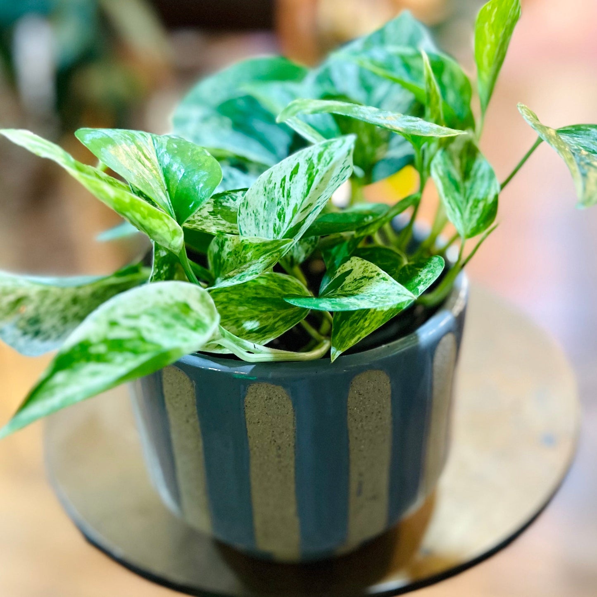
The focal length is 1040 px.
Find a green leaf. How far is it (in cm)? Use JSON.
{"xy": [371, 117], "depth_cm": 44.0}
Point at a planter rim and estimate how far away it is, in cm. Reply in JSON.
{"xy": [346, 360], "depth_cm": 48.2}
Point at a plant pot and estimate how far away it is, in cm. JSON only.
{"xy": [303, 442], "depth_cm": 50.1}
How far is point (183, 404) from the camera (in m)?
0.504
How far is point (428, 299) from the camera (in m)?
0.534
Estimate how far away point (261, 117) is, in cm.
57.2
